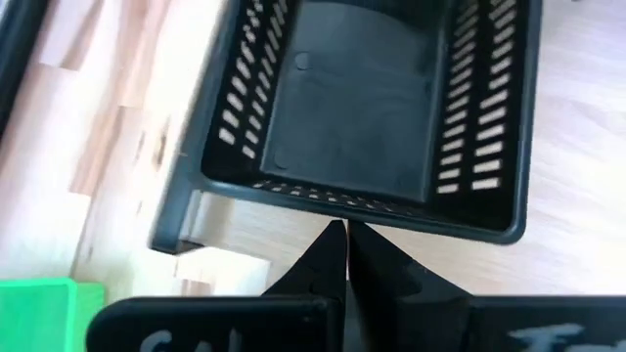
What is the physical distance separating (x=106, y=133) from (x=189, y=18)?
0.144 m

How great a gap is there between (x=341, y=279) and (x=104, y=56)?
0.363m

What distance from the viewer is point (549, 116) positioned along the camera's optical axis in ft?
1.062

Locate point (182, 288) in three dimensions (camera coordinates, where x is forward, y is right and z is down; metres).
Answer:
(0.287, -0.121, 0.100)

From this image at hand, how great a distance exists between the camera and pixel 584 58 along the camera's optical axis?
33.4cm

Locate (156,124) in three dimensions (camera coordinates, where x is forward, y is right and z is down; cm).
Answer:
(30.8, -15.6, -5.3)

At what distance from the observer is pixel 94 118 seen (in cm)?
30.6

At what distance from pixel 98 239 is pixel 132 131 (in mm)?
105

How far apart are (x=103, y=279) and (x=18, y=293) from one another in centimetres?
6.8

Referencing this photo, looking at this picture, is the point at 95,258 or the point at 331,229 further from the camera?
the point at 95,258

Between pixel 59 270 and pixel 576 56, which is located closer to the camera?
pixel 59 270

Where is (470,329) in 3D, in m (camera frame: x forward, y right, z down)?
(0.036, 0.018, 0.017)

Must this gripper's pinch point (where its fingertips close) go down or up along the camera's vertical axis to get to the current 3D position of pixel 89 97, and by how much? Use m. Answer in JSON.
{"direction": "up", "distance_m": 0.100}

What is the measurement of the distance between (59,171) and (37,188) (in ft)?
0.077

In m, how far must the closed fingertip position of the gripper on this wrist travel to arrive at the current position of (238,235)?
0.063

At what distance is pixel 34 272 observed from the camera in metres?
0.282

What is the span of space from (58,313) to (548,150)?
1.600ft

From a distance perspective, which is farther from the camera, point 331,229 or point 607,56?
point 607,56

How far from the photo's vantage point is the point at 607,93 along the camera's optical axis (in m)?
0.329

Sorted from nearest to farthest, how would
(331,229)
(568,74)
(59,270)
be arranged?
(331,229) → (59,270) → (568,74)

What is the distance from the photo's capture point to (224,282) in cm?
28.9

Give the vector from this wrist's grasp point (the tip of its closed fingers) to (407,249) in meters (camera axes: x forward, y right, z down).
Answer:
(0.188, 0.076, 0.048)

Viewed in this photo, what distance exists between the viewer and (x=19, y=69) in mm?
304

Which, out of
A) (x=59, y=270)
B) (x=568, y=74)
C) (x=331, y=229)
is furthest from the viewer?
(x=568, y=74)

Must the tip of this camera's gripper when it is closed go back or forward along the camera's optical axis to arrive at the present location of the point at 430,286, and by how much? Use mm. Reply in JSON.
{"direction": "back", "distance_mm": 48}

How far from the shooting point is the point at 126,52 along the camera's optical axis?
31.8 cm

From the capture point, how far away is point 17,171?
29.3 centimetres
